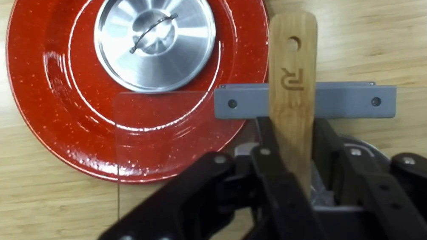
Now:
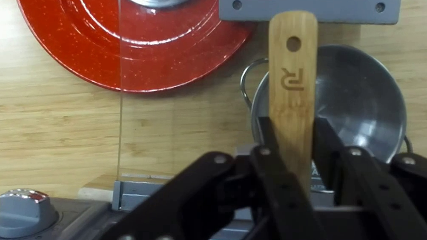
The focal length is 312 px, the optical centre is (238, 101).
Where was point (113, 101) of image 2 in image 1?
[110, 188]
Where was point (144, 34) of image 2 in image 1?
[140, 119]
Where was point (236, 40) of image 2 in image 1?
[233, 126]
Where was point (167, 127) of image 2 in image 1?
hidden
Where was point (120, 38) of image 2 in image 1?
[116, 125]
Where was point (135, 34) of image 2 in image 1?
[131, 120]
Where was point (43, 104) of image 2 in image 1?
[39, 194]
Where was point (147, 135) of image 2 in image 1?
hidden
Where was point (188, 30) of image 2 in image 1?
[186, 115]
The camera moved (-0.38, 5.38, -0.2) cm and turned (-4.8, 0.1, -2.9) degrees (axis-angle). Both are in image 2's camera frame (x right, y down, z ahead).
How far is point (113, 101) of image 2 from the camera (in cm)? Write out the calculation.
In image 1: (110, 188)
Lens distortion: small
With the camera's turn undone = (110, 188) rotated by (4.8, -0.1, 2.9) degrees = (108, 154)
Disparity in y = 154 − 101 = 53 px
Pixels from centre = 154 − 101 = 53 px
Depth = (focal length × move down − pixels from centre × move ahead) ÷ disparity = (312 × 5.38 − 53 × (-0.2)) ÷ 53 = (1678.56 − (-10.6)) ÷ 53 = 1689.16 ÷ 53 = 31.9 cm
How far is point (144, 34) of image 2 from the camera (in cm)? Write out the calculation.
In image 1: (140, 119)
Lens distortion: small
With the camera's turn undone = (140, 119) rotated by (4.8, -0.1, 2.9) degrees = (139, 88)
Disparity in y = 88 − 34 = 54 px
Pixels from centre = 88 − 101 = -13 px
Depth = (focal length × move down − pixels from centre × move ahead) ÷ disparity = (312 × 5.38 − (-13) × (-0.2)) ÷ 54 = (1678.56 − 2.6) ÷ 54 = 1675.96 ÷ 54 = 31.0 cm
